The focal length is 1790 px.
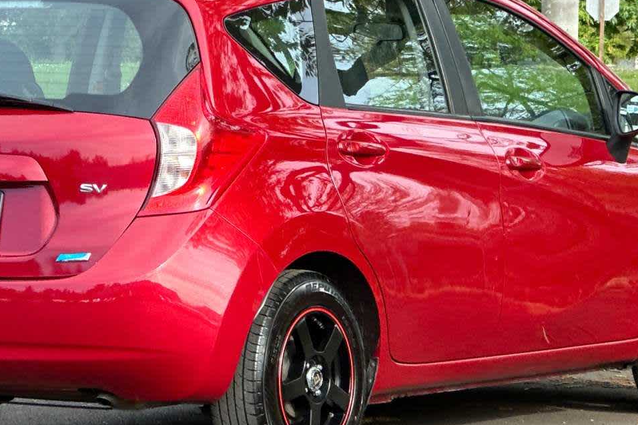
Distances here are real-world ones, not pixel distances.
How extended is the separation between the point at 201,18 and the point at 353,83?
2.29 feet

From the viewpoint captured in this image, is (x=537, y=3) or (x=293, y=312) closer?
(x=293, y=312)

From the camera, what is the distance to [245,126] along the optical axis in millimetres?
5651

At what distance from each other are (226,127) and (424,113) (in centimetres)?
109

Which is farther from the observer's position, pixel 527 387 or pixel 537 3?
pixel 537 3

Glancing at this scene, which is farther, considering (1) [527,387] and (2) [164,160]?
(1) [527,387]

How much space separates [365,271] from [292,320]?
0.44 metres

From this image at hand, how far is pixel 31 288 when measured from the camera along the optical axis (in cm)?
543

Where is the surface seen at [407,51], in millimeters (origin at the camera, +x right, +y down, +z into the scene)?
(321, -587, 6539)

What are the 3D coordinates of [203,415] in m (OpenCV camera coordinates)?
(-0.49, 0.87, 7.62)

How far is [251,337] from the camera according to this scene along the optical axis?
5617 mm

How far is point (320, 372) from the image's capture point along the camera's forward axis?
5.94 meters

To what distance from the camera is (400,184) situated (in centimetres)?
622

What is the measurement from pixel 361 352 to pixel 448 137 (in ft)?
2.99

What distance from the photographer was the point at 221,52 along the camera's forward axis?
5731 millimetres

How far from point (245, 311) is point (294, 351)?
371 mm

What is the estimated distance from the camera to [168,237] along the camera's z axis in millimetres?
5399

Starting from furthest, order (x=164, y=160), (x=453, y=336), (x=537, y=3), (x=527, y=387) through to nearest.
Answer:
(x=537, y=3), (x=527, y=387), (x=453, y=336), (x=164, y=160)

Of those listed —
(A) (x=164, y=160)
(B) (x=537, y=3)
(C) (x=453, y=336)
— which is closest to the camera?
(A) (x=164, y=160)

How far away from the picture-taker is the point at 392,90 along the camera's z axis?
638 cm

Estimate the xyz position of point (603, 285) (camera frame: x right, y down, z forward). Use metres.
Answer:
(1.14, 0.29, 7.22)

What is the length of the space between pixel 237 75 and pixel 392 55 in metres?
0.88

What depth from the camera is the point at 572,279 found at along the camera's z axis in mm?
7038
